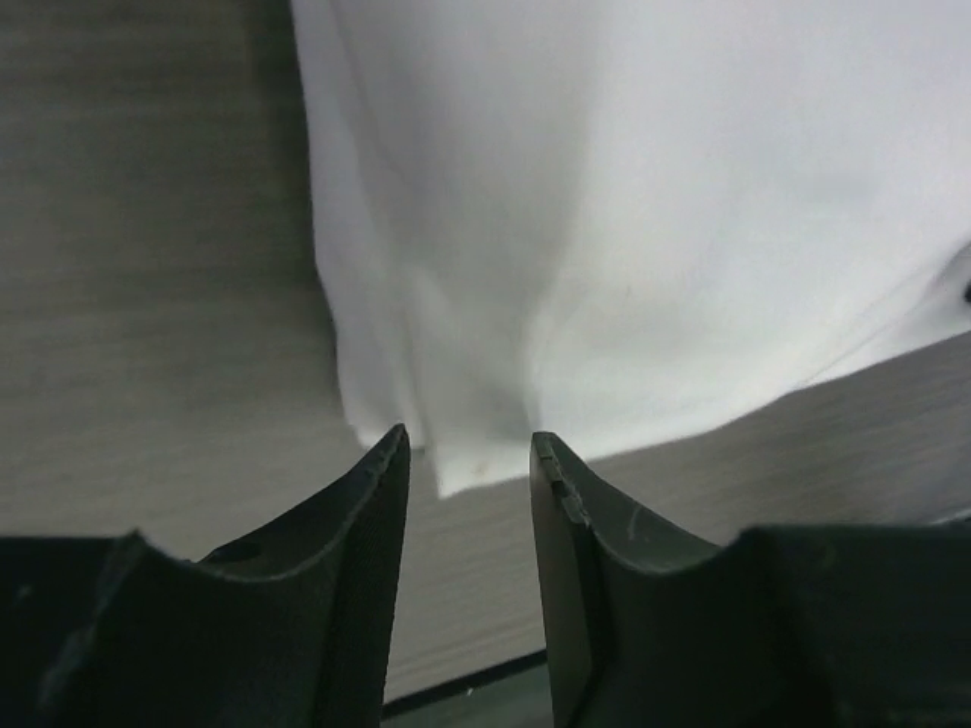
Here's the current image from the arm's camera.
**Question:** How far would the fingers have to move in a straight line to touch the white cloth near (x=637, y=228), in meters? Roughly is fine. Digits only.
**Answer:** 0.07

